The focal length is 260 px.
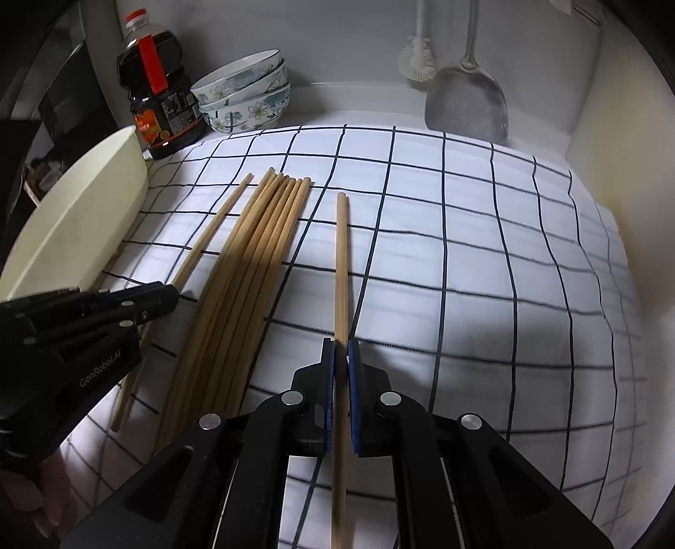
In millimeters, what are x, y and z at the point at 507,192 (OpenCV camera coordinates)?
(145, -82, 178)

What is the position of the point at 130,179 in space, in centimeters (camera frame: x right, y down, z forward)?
(-20.5, -10.6, 17.7)

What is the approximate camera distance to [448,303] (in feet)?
0.455

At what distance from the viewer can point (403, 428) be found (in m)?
0.062

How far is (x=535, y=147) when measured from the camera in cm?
25.0

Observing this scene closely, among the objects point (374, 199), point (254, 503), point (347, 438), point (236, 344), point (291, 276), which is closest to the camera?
point (254, 503)

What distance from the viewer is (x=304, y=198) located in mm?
191

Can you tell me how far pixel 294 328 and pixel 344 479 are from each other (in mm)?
82

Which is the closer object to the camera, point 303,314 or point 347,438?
point 347,438

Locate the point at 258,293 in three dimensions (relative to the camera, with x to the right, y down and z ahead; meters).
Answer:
(-0.047, 0.003, 0.147)

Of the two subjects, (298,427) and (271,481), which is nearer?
(271,481)

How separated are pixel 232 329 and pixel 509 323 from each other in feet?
0.521

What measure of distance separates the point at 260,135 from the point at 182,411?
0.258 metres

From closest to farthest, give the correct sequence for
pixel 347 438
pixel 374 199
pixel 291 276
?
pixel 347 438
pixel 291 276
pixel 374 199

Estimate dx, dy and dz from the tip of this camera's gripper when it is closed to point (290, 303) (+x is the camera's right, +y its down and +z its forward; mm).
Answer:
(-29, -28, 17)

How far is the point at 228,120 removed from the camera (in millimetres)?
227

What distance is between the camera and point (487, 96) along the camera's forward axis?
0.174 m

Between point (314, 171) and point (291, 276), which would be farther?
point (314, 171)

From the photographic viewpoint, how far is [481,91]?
173 mm

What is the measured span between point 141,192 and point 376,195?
241 mm

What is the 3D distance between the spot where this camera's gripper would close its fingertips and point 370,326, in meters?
0.023

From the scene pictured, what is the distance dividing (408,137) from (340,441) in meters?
0.236

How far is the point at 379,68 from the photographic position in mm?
241

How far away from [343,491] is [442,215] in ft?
0.598

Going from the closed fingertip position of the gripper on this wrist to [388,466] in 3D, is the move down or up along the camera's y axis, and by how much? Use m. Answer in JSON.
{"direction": "down", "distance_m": 0.046}

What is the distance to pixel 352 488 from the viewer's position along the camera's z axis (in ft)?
0.307

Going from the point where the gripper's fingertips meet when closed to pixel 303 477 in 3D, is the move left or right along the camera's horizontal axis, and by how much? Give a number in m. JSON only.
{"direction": "left", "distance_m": 0.018}
